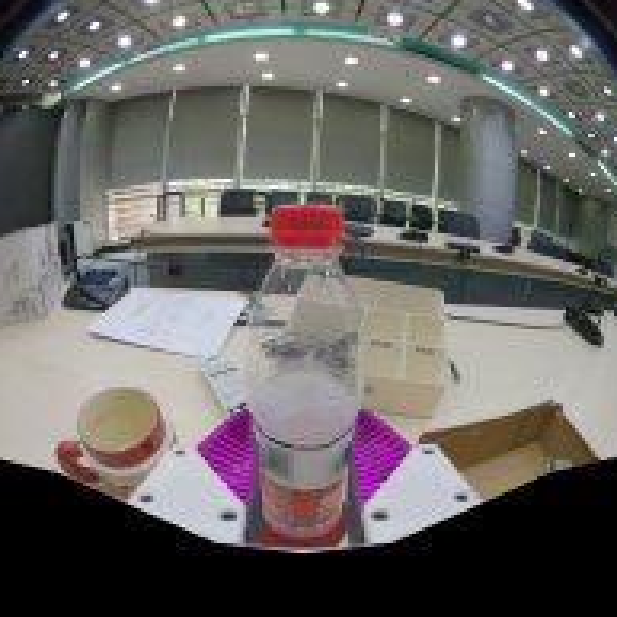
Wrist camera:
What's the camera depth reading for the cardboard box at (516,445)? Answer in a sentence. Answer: Seen from the camera, the cardboard box at (516,445) lies at a depth of 9.4 in.
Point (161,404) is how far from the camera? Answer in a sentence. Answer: Along the camera's viewing axis, point (161,404) is 12.1 in out.
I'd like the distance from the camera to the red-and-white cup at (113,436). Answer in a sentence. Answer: Looking through the camera, the red-and-white cup at (113,436) is about 6.0 in away.
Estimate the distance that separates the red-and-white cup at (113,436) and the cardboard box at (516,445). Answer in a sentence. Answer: Measured point to point, the red-and-white cup at (113,436) and the cardboard box at (516,445) are 16.6 in apart.
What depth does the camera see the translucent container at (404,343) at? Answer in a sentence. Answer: Seen from the camera, the translucent container at (404,343) lies at a depth of 13.6 in.
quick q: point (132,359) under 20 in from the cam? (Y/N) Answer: Y
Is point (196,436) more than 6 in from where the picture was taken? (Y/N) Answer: Y
